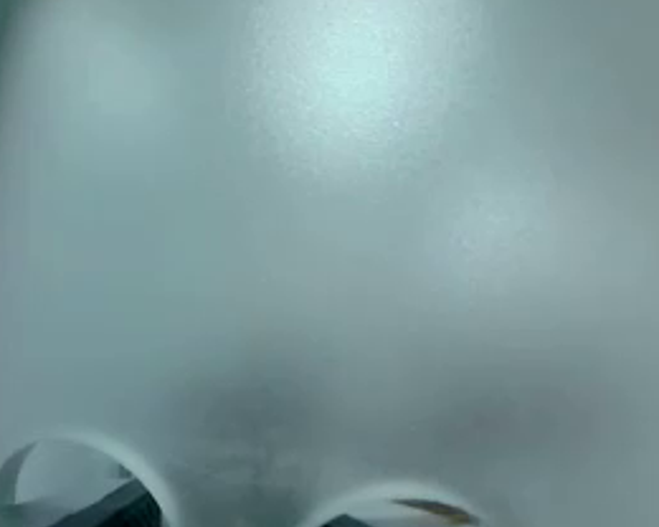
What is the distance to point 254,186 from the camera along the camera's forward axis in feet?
0.361

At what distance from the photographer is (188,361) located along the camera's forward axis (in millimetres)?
103

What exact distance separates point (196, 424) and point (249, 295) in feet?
0.138

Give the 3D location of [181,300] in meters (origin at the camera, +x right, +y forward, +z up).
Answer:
(-0.042, 0.104, -0.010)

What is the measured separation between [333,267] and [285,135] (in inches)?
1.63

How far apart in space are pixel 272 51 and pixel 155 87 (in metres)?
0.039

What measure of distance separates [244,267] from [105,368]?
0.054 meters

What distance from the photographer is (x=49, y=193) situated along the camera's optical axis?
4.03 inches

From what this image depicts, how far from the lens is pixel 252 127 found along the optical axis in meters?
0.112

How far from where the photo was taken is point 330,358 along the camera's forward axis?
0.355 feet

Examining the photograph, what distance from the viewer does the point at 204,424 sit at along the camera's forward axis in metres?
0.102

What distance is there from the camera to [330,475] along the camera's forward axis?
4.14 inches

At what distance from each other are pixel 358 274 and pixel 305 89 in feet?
0.191

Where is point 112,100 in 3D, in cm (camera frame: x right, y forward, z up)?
(-6.8, 10.8, 5.6)

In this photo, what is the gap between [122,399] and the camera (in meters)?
0.099

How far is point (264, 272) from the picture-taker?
10.8 centimetres

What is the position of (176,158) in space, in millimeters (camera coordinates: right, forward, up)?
(-45, 108, 33)

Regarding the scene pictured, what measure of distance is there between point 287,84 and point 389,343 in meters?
0.083
